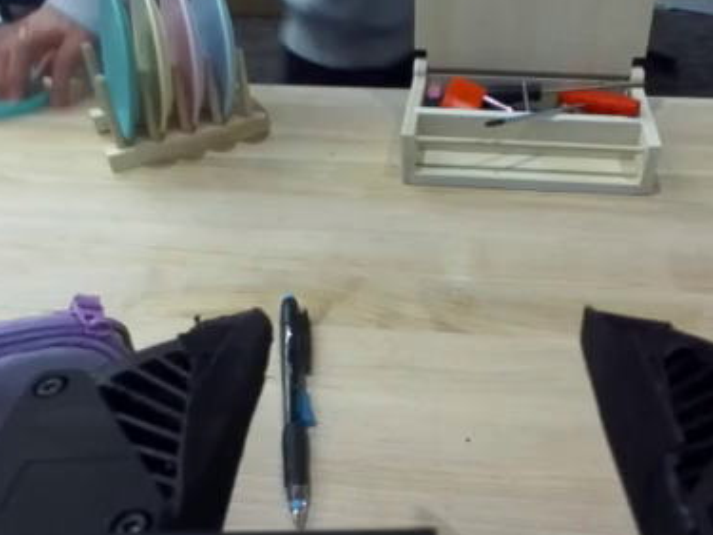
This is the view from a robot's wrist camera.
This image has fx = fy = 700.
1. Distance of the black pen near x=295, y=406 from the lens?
Roughly 14.0 inches.
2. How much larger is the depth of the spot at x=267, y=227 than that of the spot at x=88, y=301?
It's 7.2 inches farther away.
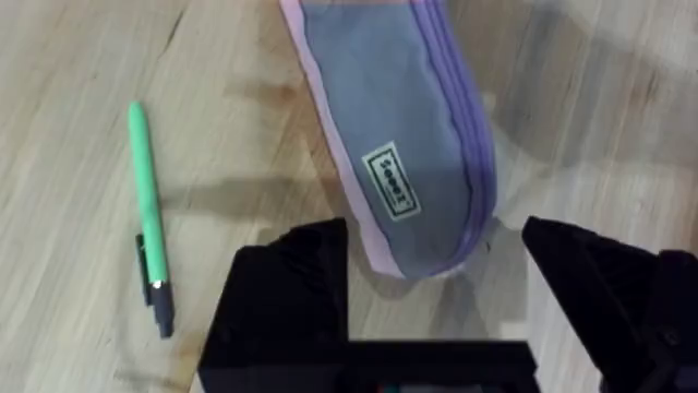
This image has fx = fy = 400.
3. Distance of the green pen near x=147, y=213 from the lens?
Roughly 9.6 inches.
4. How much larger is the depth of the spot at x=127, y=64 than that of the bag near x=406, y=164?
It's 2.2 inches farther away.
